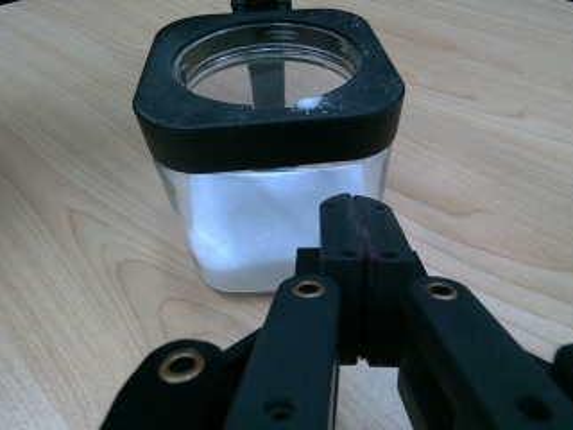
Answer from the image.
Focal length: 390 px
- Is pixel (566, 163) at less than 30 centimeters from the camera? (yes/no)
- yes
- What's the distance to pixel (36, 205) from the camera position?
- approx. 20.1 centimeters
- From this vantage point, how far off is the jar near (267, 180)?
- approx. 11.1 centimeters
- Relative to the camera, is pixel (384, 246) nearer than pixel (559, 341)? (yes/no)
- yes
